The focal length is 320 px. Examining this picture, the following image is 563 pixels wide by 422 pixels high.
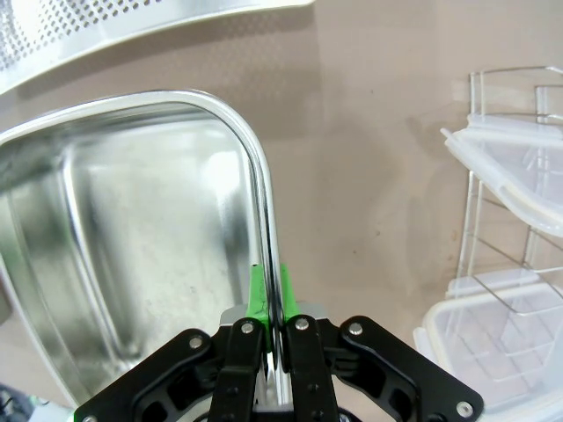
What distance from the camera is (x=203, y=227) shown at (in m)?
0.27

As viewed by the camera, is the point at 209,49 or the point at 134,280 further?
the point at 134,280

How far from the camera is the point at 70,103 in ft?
0.83

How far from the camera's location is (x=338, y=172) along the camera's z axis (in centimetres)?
26.6

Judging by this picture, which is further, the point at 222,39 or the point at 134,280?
the point at 134,280

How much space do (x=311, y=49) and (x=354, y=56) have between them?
0.04m

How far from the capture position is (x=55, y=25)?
228 millimetres

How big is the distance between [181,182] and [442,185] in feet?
0.75

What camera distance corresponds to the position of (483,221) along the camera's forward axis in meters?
0.27

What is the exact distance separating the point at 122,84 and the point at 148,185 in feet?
0.32

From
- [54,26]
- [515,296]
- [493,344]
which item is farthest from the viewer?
[493,344]

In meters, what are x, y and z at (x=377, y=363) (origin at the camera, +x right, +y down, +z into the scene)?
(0.030, 0.045, 0.089)

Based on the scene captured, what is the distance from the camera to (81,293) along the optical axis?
0.956 ft

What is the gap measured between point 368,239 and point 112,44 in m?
0.30

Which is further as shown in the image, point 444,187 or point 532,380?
point 532,380

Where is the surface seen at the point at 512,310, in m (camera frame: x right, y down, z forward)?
(0.270, 0.108, 0.295)

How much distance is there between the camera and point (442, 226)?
275 mm

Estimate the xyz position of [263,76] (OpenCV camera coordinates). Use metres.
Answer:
(-0.015, -0.116, 0.245)

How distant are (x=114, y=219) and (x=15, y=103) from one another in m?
0.20

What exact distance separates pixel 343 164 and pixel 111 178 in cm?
20.5

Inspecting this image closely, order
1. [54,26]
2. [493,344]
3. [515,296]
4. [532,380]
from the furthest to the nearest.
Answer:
[532,380] > [493,344] > [515,296] > [54,26]

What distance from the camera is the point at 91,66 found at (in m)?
0.24

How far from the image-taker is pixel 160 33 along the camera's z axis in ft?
0.77
